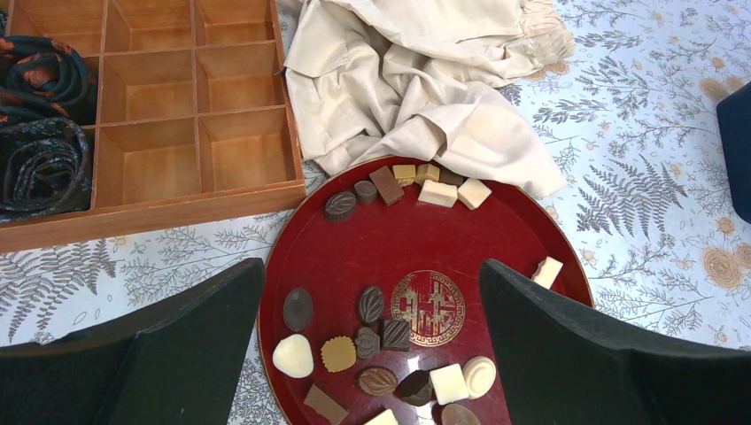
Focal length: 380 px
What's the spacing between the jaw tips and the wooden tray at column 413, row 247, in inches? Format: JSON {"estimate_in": 9}
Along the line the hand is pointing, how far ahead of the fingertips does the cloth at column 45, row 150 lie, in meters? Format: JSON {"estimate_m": 0.17}
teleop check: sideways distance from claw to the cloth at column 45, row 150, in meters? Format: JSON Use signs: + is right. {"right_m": -0.29}
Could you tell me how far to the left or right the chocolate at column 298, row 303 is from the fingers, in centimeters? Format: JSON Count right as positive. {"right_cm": -6}
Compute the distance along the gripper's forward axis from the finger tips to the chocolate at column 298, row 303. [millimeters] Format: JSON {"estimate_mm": 69}
